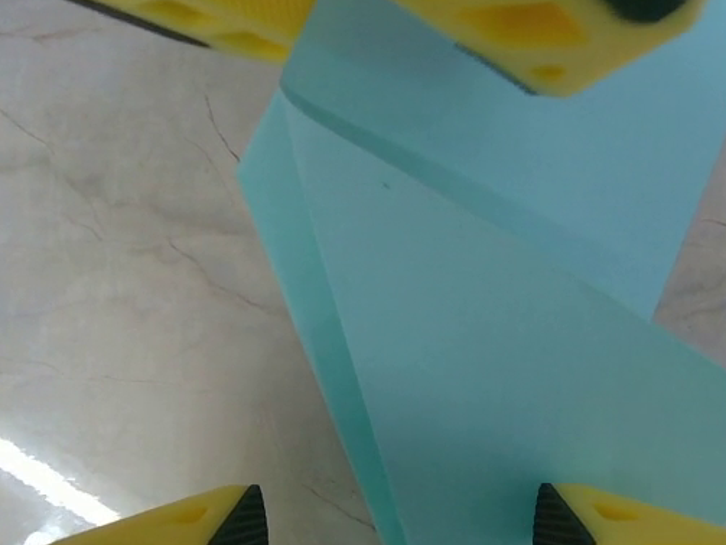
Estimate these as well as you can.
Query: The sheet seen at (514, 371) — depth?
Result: 11.6 cm.
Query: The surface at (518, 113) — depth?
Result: 12.4 cm.
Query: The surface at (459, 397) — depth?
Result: 11.4 cm.
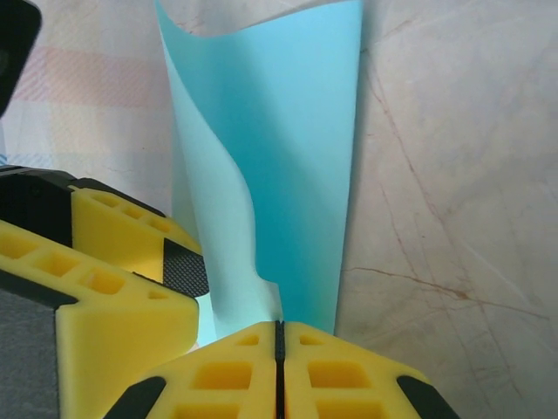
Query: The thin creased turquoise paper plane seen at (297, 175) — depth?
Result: 9.6 cm.
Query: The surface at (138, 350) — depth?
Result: 9.0 cm.
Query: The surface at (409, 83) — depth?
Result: 7.3 cm.
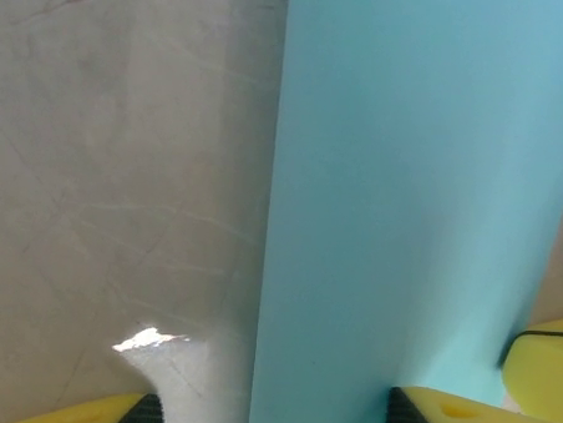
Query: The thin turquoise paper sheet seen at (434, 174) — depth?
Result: 9.5 cm.
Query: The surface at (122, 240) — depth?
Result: 7.6 cm.
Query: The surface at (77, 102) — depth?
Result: 6.7 cm.
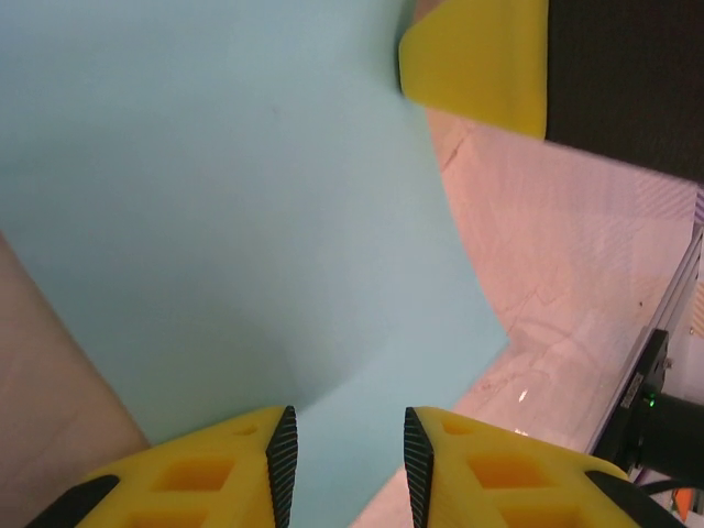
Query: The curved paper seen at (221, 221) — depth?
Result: 7.8 cm.
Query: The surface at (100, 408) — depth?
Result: 6.8 cm.
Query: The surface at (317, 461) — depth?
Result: 10.6 cm.
